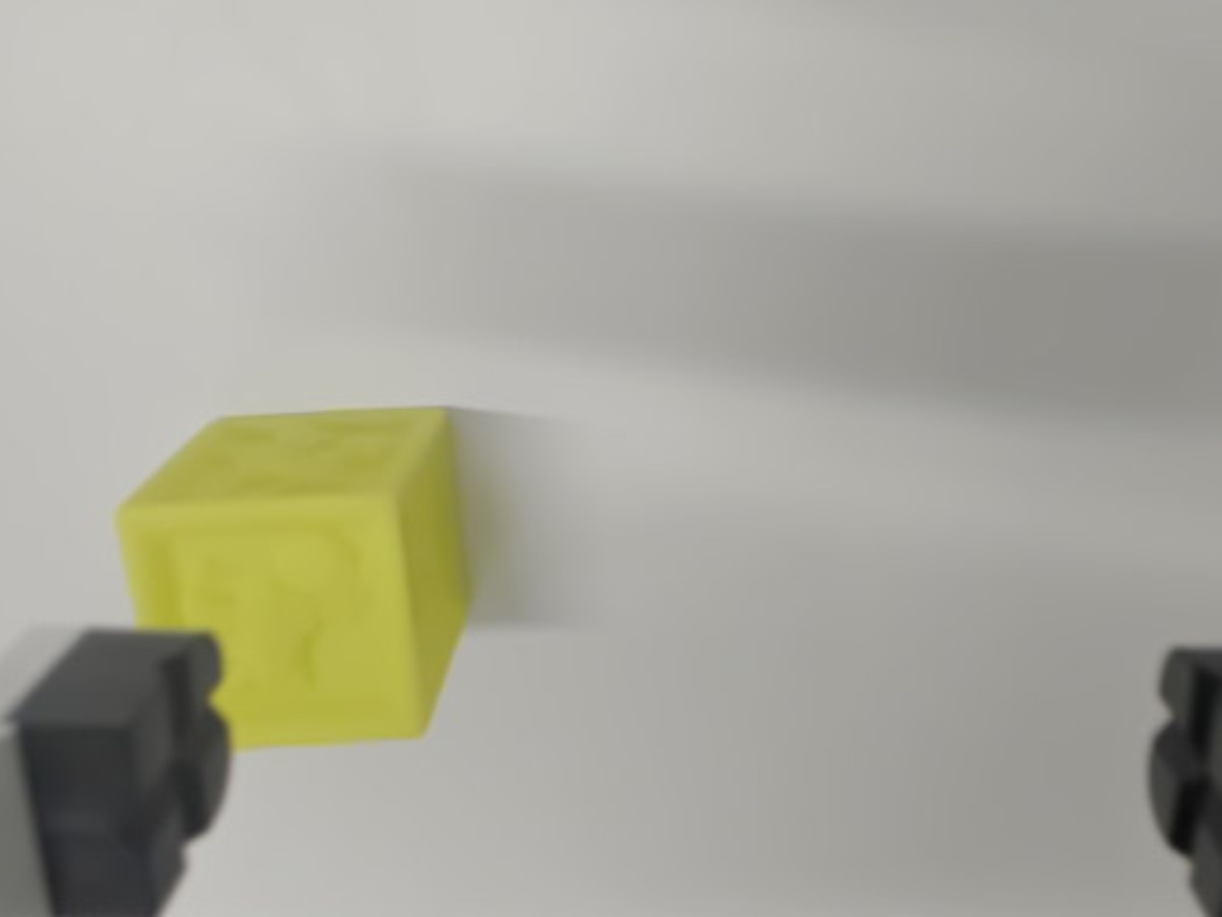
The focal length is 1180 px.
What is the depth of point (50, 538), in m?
0.281
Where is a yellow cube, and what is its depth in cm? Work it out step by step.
Pixel: (294, 535)
Edges: (133, 591), (460, 565)
Size in pixels = sqrt((460 - 133)**2 + (591 - 565)**2) = 328 px
Real size ~ 6.7 cm
Distance from the camera = focal length * real size / size in pixels = 1180 * 6.7 / 328 = 24.1 cm
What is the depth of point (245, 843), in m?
0.297
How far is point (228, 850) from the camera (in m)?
0.298
